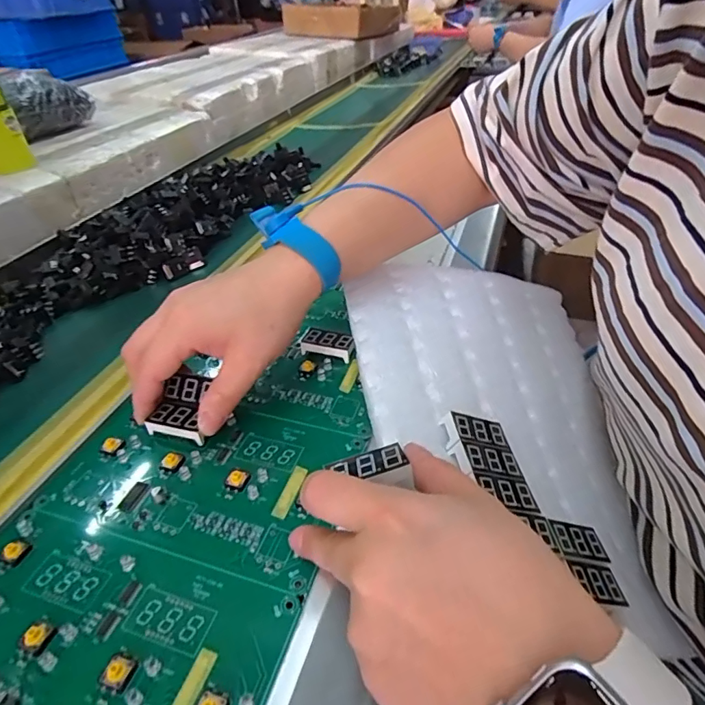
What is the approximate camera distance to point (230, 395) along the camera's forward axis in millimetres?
288

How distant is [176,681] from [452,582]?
0.435 feet

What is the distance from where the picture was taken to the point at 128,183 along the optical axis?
631 mm

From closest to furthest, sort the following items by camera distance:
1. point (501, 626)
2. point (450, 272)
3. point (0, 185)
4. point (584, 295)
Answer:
1. point (501, 626)
2. point (450, 272)
3. point (0, 185)
4. point (584, 295)

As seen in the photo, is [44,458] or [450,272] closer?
[44,458]

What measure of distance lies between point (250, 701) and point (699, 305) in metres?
0.251

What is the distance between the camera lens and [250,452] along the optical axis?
0.297m

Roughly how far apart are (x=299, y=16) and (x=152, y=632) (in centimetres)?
147.9

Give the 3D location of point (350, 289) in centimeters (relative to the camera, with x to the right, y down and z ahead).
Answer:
(-0.1, -4.6, 35.0)

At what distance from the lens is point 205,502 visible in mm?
269

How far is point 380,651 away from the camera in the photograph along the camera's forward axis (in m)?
0.159

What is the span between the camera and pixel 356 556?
0.172 metres

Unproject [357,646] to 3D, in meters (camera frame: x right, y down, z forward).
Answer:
(0.002, 0.100, 0.164)

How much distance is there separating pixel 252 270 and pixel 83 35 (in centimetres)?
229.4

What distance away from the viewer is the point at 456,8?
1.805 m

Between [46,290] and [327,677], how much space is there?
0.390m

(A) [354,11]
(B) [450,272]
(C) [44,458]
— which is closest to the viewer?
(C) [44,458]

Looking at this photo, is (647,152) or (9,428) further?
(9,428)

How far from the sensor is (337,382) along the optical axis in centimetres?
34.4

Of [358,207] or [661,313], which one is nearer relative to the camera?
[661,313]

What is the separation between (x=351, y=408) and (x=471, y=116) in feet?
0.760

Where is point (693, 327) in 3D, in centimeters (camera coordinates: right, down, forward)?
(14.9, -1.1, 21.1)

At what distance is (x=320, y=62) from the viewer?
3.704 feet
